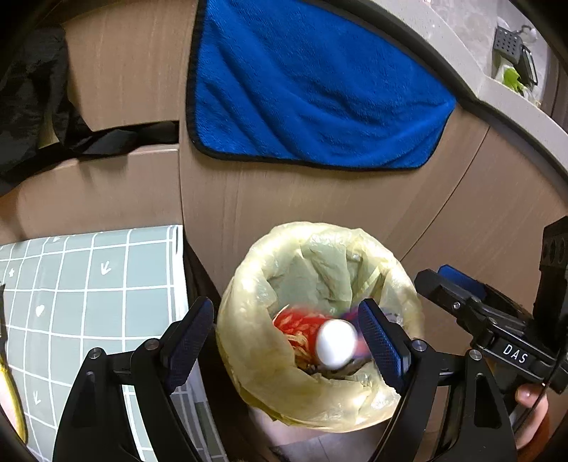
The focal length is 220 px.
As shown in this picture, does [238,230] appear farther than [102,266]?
Yes

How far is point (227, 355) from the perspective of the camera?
16.5 centimetres

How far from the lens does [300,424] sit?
0.420 ft

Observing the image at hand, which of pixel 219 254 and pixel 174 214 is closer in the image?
pixel 174 214

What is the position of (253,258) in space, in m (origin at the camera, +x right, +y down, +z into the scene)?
(-0.032, 0.019, 0.223)

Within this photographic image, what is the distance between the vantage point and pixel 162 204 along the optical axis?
0.696 ft

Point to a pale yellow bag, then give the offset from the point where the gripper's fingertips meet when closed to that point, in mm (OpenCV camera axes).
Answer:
[248,284], offset (-34, 7, 70)

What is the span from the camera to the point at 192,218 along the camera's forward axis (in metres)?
0.24

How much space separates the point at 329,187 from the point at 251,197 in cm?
10.6

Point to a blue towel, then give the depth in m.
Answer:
(312, 92), 0.168 m

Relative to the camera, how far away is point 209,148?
0.18 meters

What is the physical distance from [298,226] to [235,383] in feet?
0.62

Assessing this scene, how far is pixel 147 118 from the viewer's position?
0.14 m

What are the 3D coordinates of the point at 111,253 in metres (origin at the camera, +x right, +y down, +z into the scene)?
(-0.182, 0.014, 0.177)

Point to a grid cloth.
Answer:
[88,284]

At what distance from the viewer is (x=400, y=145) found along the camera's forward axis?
0.799 ft

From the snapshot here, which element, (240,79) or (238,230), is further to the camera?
(238,230)

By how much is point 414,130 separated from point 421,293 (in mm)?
224

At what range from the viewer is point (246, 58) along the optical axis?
127 millimetres

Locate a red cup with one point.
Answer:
[296, 325]

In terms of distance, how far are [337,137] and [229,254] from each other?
21.4 centimetres
